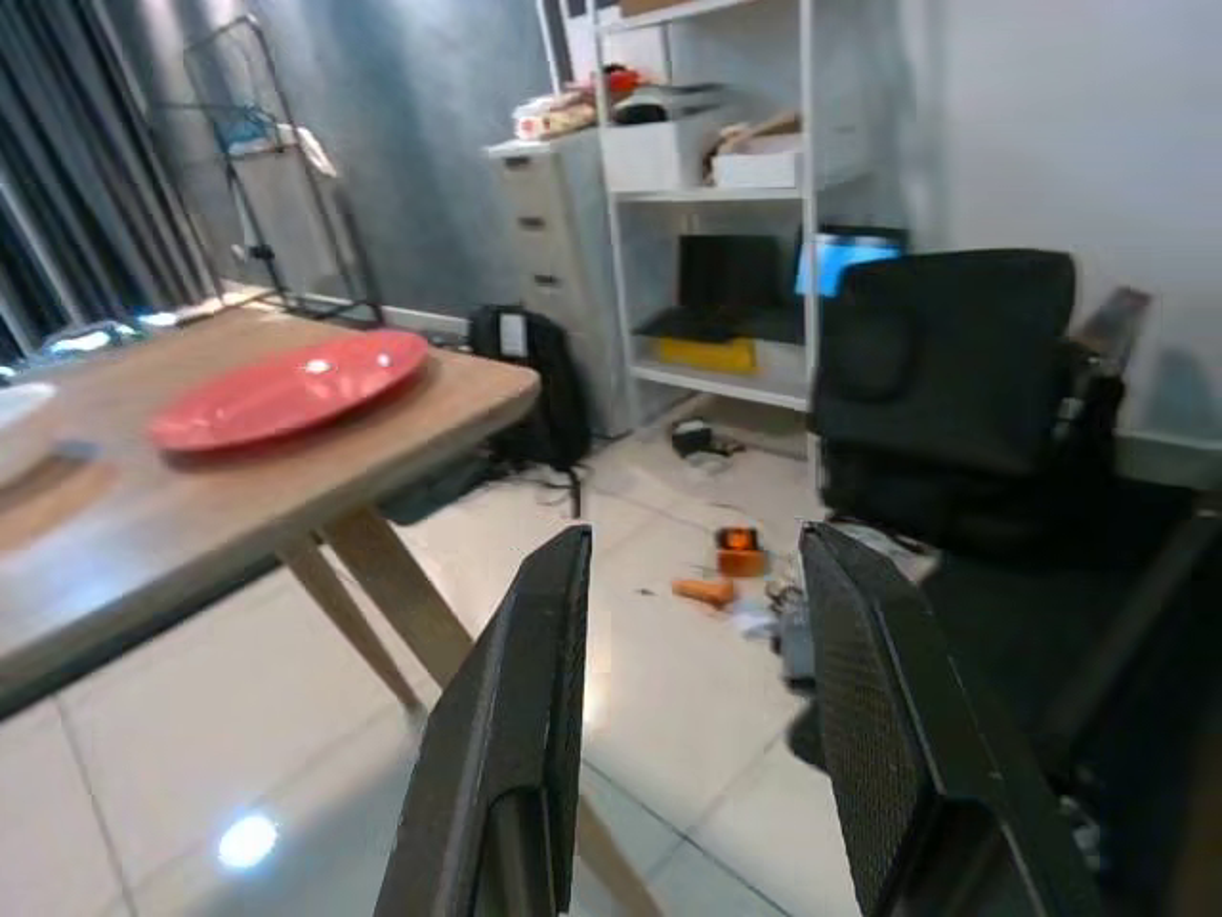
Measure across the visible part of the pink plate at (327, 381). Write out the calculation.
True size ≈ 20.5 cm
Opposite edges: (152, 434), (429, 352)
Apparent size = √((429 − 152)² + (434 − 352)²) = 289 px
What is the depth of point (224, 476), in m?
0.496
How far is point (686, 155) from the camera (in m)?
1.485
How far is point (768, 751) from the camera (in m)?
1.031
